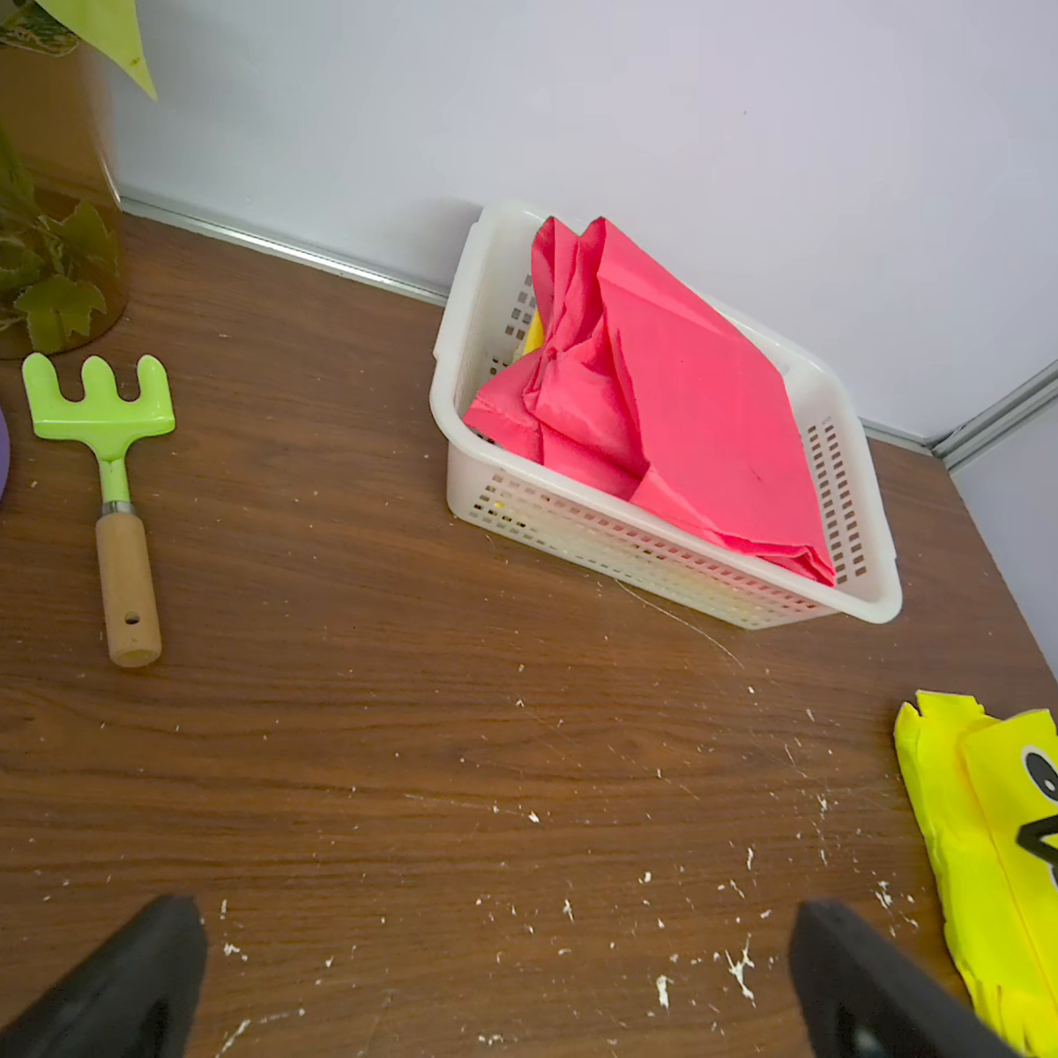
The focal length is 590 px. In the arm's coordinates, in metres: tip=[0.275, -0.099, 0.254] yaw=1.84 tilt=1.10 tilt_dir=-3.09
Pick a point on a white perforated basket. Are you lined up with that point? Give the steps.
White perforated basket: at (696, 578)
Spot straight below the gripper: (299, 956)
Gap right in the picture ≈ 0.231 m
Gap up in the picture ≈ 0.217 m
Picture right, in the arm's axes = (cos(yaw), sin(yaw)) = (cos(1.84), sin(1.84)) = (-0.266, 0.964)
Picture up, in the arm's axes = (-sin(yaw), cos(yaw)) = (-0.964, -0.266)
Move = gap right × picture right + gap up × picture up = 0.231 × (-0.266, 0.964) + 0.217 × (-0.964, -0.266) = (-0.271, 0.165) m
Target = tip + move = (0.275, -0.099) + (-0.271, 0.165) = (0.004, 0.066) m
Distance to move = √((-0.271)² + 0.165²) = 0.317 m
Lined up (within 0.02 m)? 0.317 ≥ 0.02, so no
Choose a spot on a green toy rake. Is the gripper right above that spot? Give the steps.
Green toy rake: at (108, 420)
Spot straight below the gripper: (299, 956)
Gap right in the picture ≈ -0.159 m
Gap up in the picture ≈ 0.252 m
Picture right, in the arm's axes = (cos(yaw), sin(yaw)) = (cos(1.84), sin(1.84)) = (-0.266, 0.964)
Picture up, in the arm's axes = (-sin(yaw), cos(yaw)) = (-0.964, -0.266)
Move = gap right × picture right + gap up × picture up = -0.159 × (-0.266, 0.964) + 0.252 × (-0.964, -0.266) = (-0.201, -0.220) m
Target = tip + move = (0.275, -0.099) + (-0.201, -0.220) = (0.074, -0.319) m
Distance to move = √((-0.201)² + (-0.220)²) = 0.298 m
Lined up (within 0.02 m)? 0.298 ≥ 0.02, so no
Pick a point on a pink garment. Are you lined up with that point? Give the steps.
Pink garment: at (650, 406)
Spot straight below the gripper: (299, 956)
Gap right in the picture ≈ 0.152 m
Gap up in the picture ≈ 0.280 m
Picture right, in the arm's axes = (cos(yaw), sin(yaw)) = (cos(1.84), sin(1.84)) = (-0.266, 0.964)
Picture up, in the arm's axes = (-sin(yaw), cos(yaw)) = (-0.964, -0.266)
Move = gap right × picture right + gap up × picture up = 0.152 × (-0.266, 0.964) + 0.280 × (-0.964, -0.266) = (-0.310, 0.072) m
Target = tip + move = (0.275, -0.099) + (-0.310, 0.072) = (-0.035, -0.027) m
Distance to move = √((-0.310)² + 0.072²) = 0.318 m
Lined up (within 0.02 m)? 0.318 ≥ 0.02, so no
